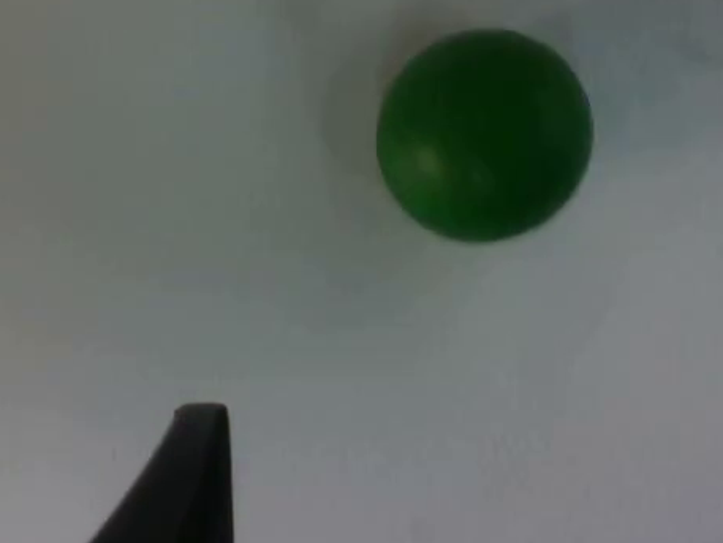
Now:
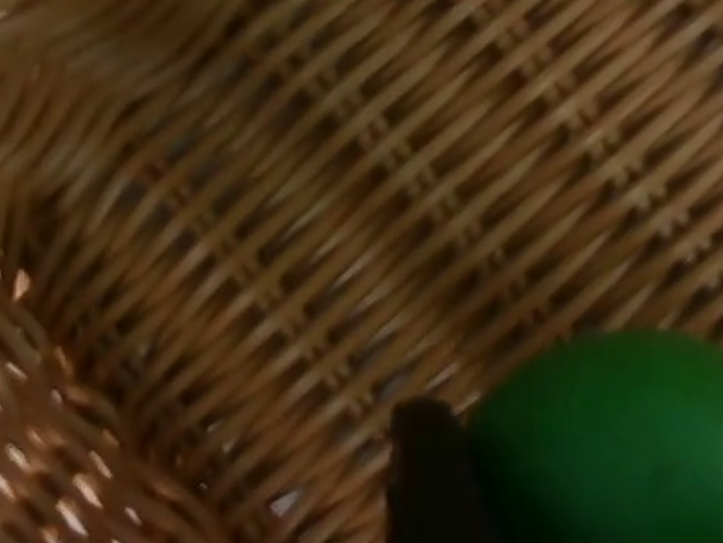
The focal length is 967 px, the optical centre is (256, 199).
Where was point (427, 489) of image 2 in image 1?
on the gripper
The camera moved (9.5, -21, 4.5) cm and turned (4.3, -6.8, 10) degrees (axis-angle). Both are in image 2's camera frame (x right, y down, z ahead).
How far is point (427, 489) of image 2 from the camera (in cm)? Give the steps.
In image 1: it moves with the camera, so can't triangulate
Depth by eye ≈ 8.8 cm
